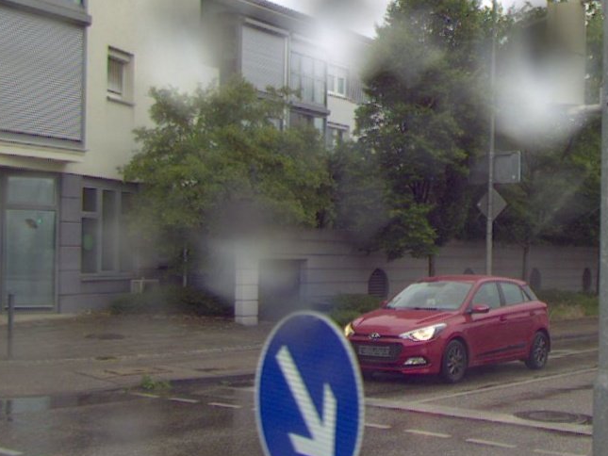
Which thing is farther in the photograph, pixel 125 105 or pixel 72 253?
pixel 125 105

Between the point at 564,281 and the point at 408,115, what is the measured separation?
16035 mm

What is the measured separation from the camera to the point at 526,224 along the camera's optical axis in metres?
27.3

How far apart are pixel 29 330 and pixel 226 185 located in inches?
195

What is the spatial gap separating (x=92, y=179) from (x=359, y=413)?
10774mm

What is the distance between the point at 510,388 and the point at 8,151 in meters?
11.3

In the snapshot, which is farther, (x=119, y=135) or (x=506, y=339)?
(x=119, y=135)

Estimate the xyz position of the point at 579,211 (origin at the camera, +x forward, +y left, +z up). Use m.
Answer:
(29.10, -8.84, 0.51)

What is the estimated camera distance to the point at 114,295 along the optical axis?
20789 millimetres

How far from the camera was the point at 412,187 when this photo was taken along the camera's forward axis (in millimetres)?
22523

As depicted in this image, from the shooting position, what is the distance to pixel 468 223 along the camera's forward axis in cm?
2833

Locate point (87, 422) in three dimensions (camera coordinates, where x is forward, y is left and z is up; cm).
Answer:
(2085, 472, -413)

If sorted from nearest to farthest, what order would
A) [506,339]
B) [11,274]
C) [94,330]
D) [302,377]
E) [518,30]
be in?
1. [302,377]
2. [518,30]
3. [506,339]
4. [94,330]
5. [11,274]

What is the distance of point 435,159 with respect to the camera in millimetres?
20684

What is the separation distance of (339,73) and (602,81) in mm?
39313

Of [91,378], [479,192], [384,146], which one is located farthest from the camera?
[479,192]

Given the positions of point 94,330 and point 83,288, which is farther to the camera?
point 83,288

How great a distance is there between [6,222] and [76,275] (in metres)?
1.85

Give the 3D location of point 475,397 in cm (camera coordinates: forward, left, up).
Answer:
(1089, -206, -194)

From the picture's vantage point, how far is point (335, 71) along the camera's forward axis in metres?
43.2

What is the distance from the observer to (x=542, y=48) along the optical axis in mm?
4887

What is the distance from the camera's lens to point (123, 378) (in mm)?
12305

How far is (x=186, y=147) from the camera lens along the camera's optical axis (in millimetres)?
21136
